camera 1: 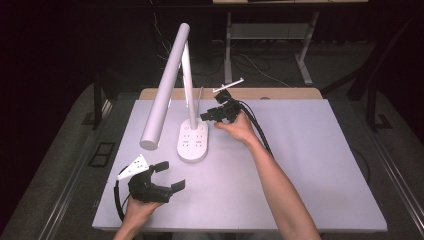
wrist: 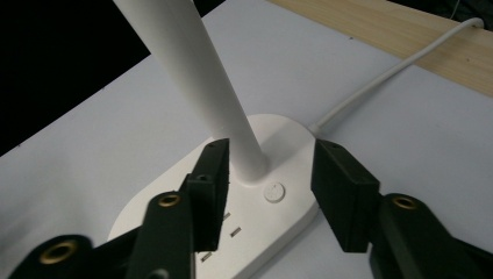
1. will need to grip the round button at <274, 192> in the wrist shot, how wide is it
13 mm
